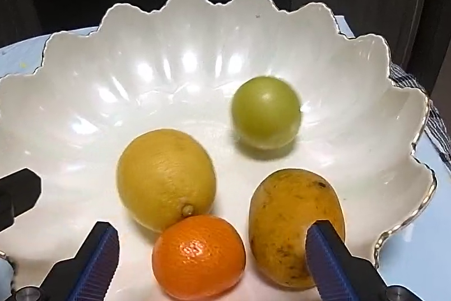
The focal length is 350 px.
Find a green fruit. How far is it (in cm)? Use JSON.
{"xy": [264, 105], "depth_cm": 20.8}
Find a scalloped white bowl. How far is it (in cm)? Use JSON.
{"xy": [171, 66], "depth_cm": 30.0}
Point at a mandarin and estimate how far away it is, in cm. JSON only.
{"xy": [199, 256], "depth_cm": 14.3}
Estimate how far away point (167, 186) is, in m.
0.163
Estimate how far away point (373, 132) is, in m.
0.204
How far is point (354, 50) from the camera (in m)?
0.231
